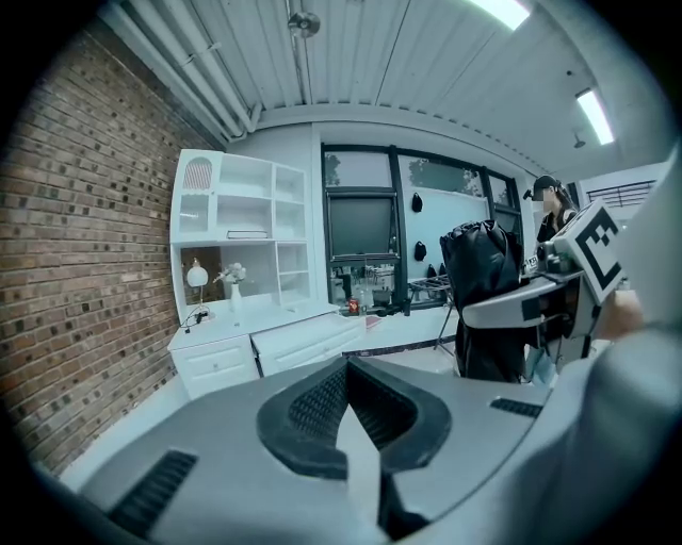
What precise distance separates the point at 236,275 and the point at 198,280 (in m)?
0.257

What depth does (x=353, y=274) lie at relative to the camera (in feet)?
6.383

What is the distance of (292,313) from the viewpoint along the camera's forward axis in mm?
1000

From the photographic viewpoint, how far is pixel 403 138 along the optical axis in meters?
1.619

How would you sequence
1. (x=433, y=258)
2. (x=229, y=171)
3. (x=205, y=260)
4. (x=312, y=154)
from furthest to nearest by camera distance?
(x=433, y=258), (x=312, y=154), (x=205, y=260), (x=229, y=171)

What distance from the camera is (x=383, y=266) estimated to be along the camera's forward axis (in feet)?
6.465

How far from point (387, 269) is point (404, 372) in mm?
1970

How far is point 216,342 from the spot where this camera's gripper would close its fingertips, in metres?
0.824

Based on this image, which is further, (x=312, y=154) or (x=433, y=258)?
(x=433, y=258)

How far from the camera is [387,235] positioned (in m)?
1.919

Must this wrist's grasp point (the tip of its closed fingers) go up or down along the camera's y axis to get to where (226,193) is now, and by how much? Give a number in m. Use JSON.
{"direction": "up", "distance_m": 0.603}

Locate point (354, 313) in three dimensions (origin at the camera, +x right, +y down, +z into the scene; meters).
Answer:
(0.119, 0.464, 1.895)

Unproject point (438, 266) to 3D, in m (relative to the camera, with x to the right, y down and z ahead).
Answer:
(1.265, -0.111, 1.990)

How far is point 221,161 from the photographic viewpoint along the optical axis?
79.5cm

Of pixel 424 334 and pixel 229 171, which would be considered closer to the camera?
pixel 229 171

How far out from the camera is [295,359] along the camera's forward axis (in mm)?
644

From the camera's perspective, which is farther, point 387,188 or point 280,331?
point 387,188

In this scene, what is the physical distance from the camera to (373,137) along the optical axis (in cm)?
162.5

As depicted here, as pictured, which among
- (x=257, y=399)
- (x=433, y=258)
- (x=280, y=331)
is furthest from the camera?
(x=433, y=258)

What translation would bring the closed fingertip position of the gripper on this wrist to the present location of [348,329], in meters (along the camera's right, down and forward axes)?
(0.017, 0.243, 0.734)

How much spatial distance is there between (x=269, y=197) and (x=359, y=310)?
1492 millimetres

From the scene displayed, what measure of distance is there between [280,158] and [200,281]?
4.681ft

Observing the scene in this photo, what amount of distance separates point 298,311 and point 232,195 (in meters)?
0.916

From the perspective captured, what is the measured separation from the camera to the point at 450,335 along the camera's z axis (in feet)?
5.814

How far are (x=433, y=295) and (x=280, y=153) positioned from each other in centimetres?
250.7

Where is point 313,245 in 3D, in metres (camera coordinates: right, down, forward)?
(-0.274, -0.266, 1.417)

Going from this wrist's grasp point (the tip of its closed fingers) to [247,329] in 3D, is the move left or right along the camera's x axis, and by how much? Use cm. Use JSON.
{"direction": "left", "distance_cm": 50.4}
